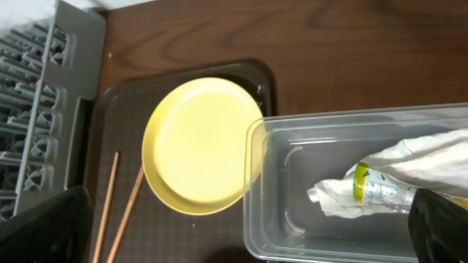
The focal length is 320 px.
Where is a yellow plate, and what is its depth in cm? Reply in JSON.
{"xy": [204, 117], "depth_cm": 46.5}
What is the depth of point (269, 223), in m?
0.338
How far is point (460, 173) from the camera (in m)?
0.324
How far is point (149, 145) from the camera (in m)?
0.467
